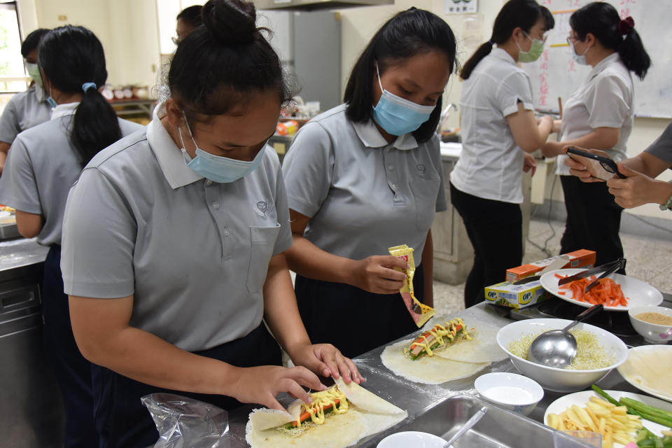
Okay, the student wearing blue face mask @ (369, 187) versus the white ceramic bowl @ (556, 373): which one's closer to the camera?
The white ceramic bowl.
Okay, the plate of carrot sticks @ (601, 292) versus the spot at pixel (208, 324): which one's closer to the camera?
The spot at pixel (208, 324).
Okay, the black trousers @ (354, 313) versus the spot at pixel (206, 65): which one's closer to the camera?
The spot at pixel (206, 65).
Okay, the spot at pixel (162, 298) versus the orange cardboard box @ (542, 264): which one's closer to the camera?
The spot at pixel (162, 298).
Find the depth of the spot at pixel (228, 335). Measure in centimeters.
144.4 centimeters.
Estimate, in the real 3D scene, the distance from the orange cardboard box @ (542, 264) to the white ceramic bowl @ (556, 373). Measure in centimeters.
52.1 centimeters.
